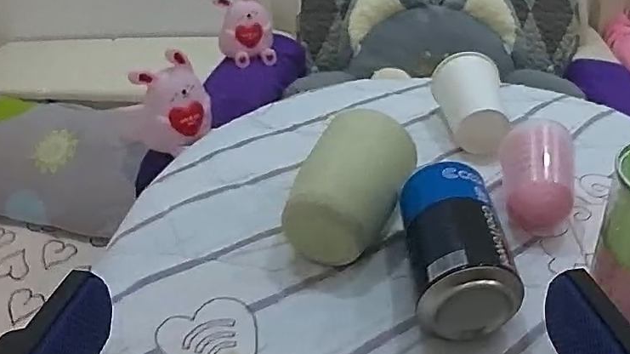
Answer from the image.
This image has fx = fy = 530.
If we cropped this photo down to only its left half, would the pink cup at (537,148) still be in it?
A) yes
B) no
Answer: B) no
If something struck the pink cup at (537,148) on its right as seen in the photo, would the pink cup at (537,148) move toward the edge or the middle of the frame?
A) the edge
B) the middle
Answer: B) the middle
